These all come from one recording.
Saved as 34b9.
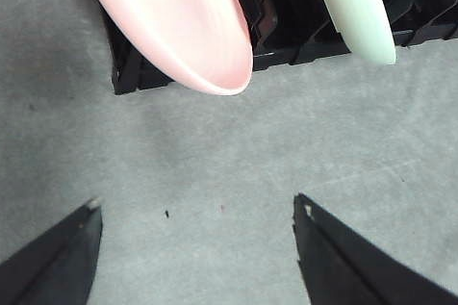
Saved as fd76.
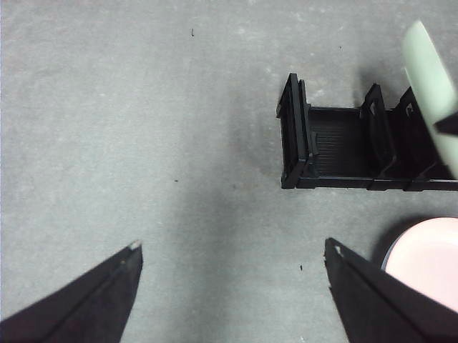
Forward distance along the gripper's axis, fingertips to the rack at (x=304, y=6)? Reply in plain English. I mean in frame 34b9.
Projected onto the approach axis, the distance from the fingertips to the rack at (x=304, y=6) comes to 25.6 centimeters.
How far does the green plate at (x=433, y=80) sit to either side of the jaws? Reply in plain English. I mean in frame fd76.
Centering the tool tip on the green plate at (x=433, y=80) calls for a sideways translation of 18.3 centimeters right.
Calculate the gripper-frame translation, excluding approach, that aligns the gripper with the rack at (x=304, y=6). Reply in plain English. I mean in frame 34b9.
The planar move that aligns the end effector with the rack at (x=304, y=6) is 8.5 centimeters right and 2.2 centimeters up.
